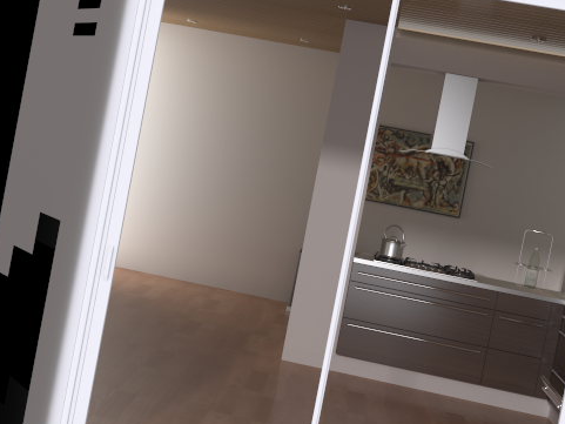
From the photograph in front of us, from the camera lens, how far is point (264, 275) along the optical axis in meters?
11.2

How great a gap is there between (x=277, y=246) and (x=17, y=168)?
650 centimetres

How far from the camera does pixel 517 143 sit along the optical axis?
10.9m

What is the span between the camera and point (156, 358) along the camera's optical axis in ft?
24.3

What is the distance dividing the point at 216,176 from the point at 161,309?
226 centimetres

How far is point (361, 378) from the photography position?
816cm

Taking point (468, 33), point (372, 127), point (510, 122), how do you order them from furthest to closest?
1. point (510, 122)
2. point (468, 33)
3. point (372, 127)

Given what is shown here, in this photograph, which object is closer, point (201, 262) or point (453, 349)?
point (453, 349)

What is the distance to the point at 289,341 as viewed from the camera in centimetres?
824

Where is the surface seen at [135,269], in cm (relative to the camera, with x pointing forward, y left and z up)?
(1127, 159, -63)

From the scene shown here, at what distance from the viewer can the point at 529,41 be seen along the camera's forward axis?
24.7ft

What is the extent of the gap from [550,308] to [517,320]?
0.26m

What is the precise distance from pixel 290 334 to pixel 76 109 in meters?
3.89

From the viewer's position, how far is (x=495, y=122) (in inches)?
431

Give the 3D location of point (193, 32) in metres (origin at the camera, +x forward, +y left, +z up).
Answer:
(11.09, 0.96, 1.93)

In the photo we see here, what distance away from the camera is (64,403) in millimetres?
4842

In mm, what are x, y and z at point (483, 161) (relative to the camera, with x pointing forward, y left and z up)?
(10966, -2069, 528)

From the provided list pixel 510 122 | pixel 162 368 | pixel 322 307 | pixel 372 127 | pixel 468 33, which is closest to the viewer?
pixel 372 127

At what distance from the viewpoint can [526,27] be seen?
270 inches

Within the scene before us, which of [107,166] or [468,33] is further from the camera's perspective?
[468,33]

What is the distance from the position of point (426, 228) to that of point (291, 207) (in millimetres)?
1420

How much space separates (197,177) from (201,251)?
0.80 m

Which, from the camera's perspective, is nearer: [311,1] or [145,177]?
[311,1]
